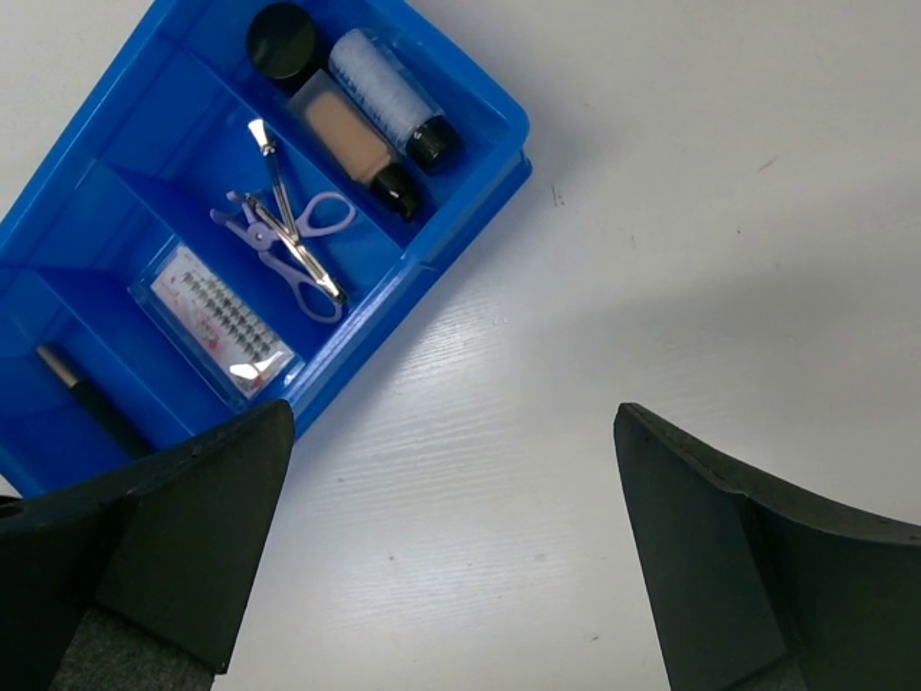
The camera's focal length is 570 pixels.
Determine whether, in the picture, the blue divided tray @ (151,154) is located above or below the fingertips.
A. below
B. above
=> B. above
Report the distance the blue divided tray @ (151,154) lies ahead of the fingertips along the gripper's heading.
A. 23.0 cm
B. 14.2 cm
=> A. 23.0 cm
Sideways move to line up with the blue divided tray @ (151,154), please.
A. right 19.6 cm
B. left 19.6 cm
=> B. left 19.6 cm
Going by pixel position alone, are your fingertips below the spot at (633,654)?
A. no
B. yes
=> A. no
